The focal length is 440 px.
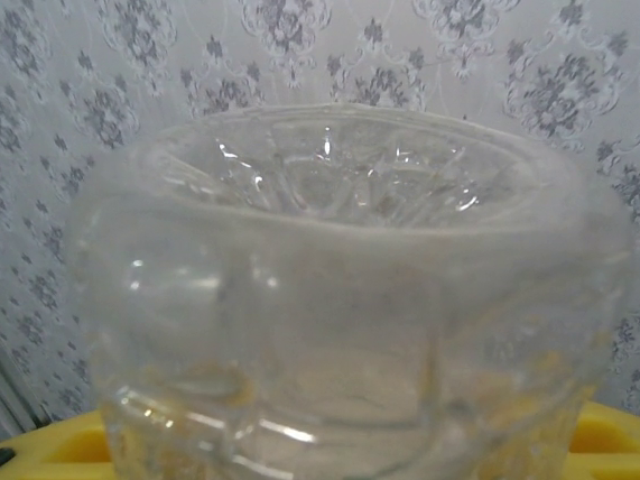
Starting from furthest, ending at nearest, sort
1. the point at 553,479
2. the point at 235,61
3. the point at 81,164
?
1. the point at 81,164
2. the point at 235,61
3. the point at 553,479

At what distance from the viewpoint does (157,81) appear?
1.113 feet

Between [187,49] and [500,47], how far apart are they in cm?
21.7

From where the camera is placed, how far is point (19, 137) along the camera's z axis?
16.04 inches

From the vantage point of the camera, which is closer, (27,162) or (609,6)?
(609,6)

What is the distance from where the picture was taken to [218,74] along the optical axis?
323 millimetres

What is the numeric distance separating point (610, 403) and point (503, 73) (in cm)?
30.2

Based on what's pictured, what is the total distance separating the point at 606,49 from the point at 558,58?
0.084ft

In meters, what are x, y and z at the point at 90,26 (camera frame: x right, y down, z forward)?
(-0.174, -0.162, 0.332)

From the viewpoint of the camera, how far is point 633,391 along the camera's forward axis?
14.16 inches

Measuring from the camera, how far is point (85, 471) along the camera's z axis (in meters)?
0.060

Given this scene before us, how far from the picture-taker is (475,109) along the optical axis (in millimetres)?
284

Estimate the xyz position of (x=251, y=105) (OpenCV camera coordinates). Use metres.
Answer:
(-0.051, -0.100, 0.328)

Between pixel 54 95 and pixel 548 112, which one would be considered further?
pixel 54 95

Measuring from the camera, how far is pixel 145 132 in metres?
0.367

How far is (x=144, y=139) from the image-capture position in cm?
37.1

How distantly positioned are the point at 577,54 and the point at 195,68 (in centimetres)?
25.8

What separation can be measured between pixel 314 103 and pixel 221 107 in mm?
75

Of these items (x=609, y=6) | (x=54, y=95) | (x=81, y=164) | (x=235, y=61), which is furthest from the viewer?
(x=81, y=164)

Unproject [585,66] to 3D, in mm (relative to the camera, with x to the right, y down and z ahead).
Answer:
(160, -104, 254)

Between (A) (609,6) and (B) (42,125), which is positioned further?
(B) (42,125)

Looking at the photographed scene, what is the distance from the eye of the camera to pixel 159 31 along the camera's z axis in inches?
12.57

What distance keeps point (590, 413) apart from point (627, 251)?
289 millimetres
